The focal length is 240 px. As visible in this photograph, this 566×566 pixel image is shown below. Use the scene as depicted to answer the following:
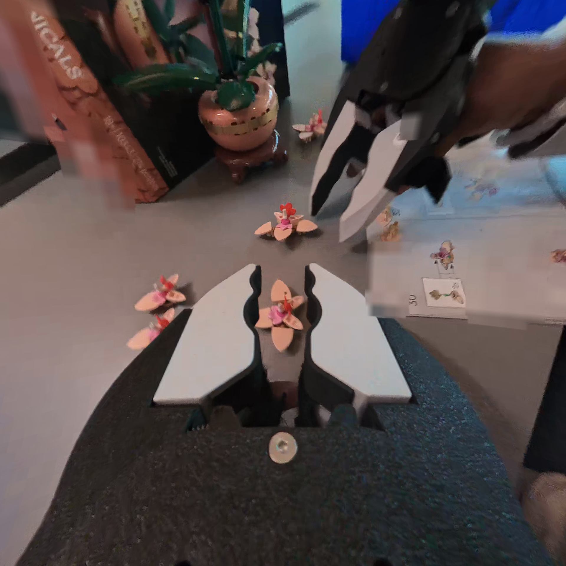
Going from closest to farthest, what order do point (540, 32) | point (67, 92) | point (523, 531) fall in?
point (523, 531) < point (67, 92) < point (540, 32)

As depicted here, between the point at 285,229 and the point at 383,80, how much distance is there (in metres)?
0.126

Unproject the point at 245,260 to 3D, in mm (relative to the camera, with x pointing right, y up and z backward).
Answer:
(-36, 22, -227)

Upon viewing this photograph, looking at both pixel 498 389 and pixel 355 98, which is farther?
pixel 355 98

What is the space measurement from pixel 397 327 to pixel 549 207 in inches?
9.86

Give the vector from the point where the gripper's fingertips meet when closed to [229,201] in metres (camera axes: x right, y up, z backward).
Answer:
(-0.061, 0.084, -0.125)

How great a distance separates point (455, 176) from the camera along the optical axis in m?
0.244

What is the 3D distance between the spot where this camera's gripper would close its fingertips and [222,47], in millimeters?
211

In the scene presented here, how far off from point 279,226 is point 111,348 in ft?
0.593

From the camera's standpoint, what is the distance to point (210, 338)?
0.266 ft

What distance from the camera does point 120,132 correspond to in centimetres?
22.3

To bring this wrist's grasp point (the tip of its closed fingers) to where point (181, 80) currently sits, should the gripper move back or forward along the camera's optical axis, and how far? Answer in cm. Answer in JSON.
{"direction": "forward", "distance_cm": 5.5}

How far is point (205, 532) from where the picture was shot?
0.040 m

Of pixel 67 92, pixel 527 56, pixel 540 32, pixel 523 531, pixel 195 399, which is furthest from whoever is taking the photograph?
pixel 540 32

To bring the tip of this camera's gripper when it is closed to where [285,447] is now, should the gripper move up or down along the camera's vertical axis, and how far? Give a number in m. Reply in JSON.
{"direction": "down", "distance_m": 0.045}

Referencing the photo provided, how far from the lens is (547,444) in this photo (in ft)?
0.538

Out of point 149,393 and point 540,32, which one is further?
point 540,32

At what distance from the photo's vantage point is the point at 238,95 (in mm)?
200

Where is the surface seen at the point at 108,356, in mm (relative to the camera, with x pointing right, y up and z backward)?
(-145, -61, -197)

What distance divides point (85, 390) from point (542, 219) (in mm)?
407

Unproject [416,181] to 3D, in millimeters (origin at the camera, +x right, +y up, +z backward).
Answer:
(97, 73, -172)

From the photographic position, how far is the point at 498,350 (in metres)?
0.164

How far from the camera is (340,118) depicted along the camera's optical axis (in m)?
0.194

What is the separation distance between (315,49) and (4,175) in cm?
55.1

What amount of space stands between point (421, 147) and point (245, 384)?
163mm

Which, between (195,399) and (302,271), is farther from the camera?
(302,271)

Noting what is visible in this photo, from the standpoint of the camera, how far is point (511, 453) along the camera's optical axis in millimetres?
137
